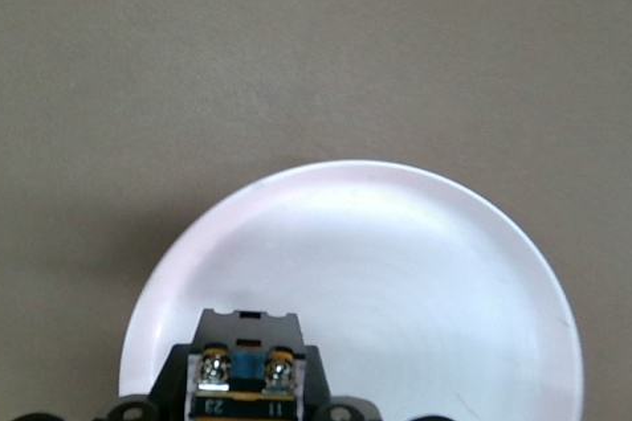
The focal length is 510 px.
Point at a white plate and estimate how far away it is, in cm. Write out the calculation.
Location: (433, 309)
Edge pixels: (163, 256), (579, 353)
Size in the image = √((579 - 163)² + (353 - 256)²) = 427 px
Physical size ≈ 17.2 cm
Distance = focal length · physical size / size in the image = 510 · 17.2 / 427 = 20.5 cm
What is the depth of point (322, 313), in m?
0.213
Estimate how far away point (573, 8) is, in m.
0.216
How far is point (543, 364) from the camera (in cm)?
21.0
